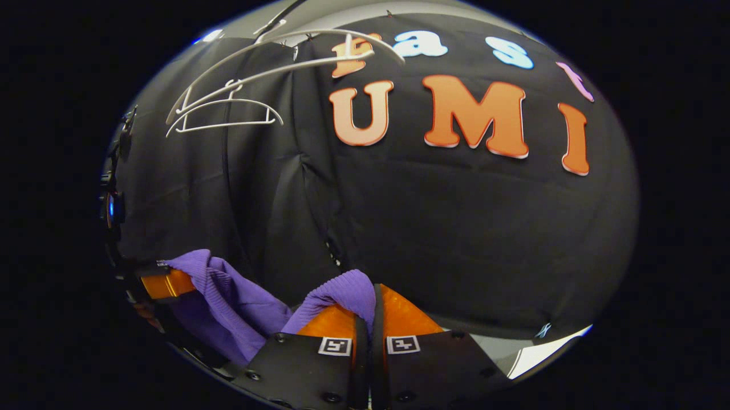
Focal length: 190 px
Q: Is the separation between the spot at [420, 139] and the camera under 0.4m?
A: No
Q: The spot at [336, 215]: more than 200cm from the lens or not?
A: No
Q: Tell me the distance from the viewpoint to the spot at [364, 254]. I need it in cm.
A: Looks like 97.0cm.
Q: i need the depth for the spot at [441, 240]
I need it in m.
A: About 0.697m from the camera.
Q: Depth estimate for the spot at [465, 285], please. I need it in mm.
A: Roughly 682mm.
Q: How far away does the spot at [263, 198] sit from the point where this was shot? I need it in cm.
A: 84.9cm, roughly.
